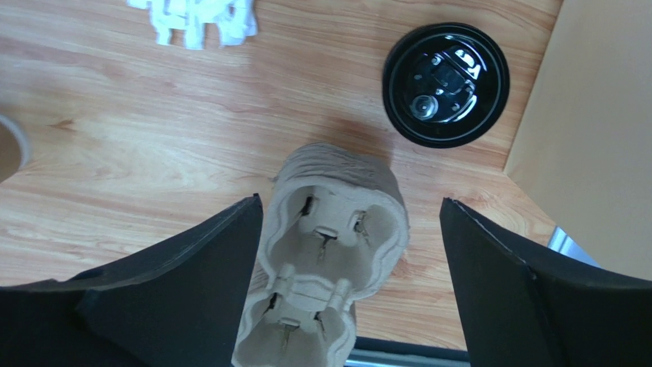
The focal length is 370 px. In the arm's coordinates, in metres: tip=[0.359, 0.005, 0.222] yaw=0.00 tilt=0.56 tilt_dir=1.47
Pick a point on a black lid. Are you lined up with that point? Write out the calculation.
Black lid: at (445, 80)
Where the gripper would land: (340, 111)
Offset right in the image: about 0.077 m
Offset up in the image: about 0.035 m
Image right, in the arm's axes = (cos(yaw), sin(yaw)) = (cos(0.00), sin(0.00)) = (1.000, 0.000)
Image up, in the arm's axes = (-sin(yaw), cos(yaw)) = (0.000, 1.000)
Move = offset right * image right + offset up * image up = 0.077 * (1.000, 0.000) + 0.035 * (0.000, 1.000) = (0.077, 0.035) m
Target = tip + move = (0.359, 0.005) + (0.077, 0.035) = (0.436, 0.040) m
Distance to move = sqrt(0.077^2 + 0.035^2) = 0.085 m
Lined up (within 0.02 m)? 0.085 >= 0.02, so no
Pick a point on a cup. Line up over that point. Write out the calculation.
Cup: at (10, 138)
Where the gripper would land: (340, 111)
Offset right in the image: about -0.303 m
Offset up in the image: about -0.016 m
Image right, in the arm's axes = (cos(yaw), sin(yaw)) = (cos(0.00), sin(0.00)) = (1.000, 0.000)
Image up, in the arm's axes = (-sin(yaw), cos(yaw)) = (0.000, 1.000)
Move = offset right * image right + offset up * image up = -0.303 * (1.000, 0.000) + (-0.016) * (0.000, 1.000) = (-0.303, -0.016) m
Target = tip + move = (0.359, 0.005) + (-0.303, -0.016) = (0.056, -0.011) m
Distance to move = sqrt((-0.303)^2 + (-0.016)^2) = 0.303 m
Lined up before the move (within 0.02 m)? 0.303 >= 0.02, so no
